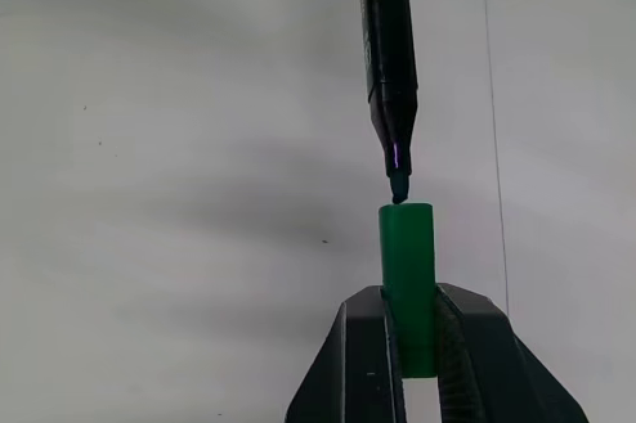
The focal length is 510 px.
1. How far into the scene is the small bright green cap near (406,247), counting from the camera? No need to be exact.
10 centimetres
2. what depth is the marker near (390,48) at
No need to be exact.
11 centimetres
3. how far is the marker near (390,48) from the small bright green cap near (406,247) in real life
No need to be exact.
5 centimetres
